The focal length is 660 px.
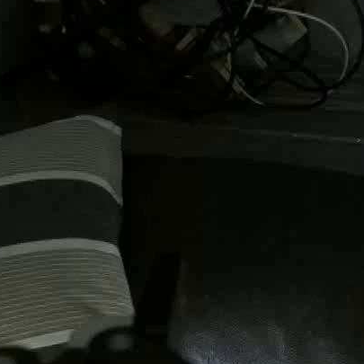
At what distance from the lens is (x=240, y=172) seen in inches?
30.58

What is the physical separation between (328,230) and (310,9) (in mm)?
285

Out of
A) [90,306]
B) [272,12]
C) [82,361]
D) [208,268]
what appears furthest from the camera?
[272,12]

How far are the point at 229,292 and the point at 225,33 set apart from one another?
1.128ft

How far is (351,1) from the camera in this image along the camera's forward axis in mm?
793

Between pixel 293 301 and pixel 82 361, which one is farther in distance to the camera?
pixel 293 301

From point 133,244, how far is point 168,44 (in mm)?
301

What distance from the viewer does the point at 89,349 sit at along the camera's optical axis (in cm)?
11.4

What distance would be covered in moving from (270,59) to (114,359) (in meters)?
0.781

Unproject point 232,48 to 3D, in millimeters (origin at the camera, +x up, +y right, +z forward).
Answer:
(173, 66, 859)

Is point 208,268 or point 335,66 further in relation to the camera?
point 335,66

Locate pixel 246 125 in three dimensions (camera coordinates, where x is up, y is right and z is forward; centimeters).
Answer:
(7.4, 8.6, 86.4)

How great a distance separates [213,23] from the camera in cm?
85.3

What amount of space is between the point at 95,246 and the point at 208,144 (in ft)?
0.833

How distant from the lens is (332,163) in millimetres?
782

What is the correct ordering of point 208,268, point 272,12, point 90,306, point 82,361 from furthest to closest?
point 272,12
point 208,268
point 90,306
point 82,361

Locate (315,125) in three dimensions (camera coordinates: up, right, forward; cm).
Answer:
(7.3, 17.3, 84.2)

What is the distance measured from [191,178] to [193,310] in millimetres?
160

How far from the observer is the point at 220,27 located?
2.778 ft

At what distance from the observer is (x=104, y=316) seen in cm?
62.1

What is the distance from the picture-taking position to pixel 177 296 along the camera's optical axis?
0.459 feet

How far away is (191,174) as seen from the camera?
2.573 feet

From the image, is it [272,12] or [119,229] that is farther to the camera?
[272,12]
